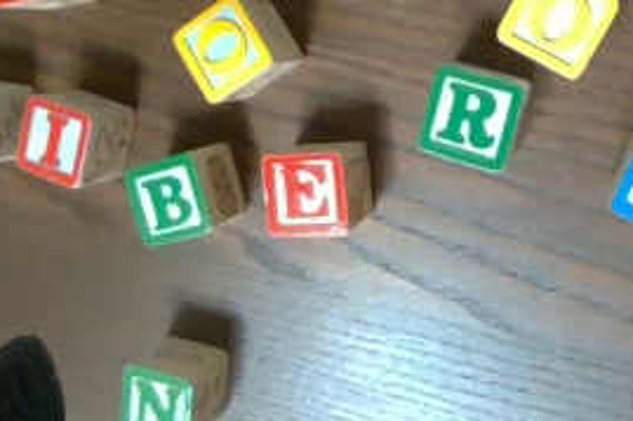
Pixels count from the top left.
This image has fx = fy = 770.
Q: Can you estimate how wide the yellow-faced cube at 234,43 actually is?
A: 3.8 centimetres.
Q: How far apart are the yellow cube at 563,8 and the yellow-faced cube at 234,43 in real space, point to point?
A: 11.4 centimetres.
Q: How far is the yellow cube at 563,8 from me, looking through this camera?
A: 24.0 centimetres.
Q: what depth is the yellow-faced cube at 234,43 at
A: 27.0 centimetres.
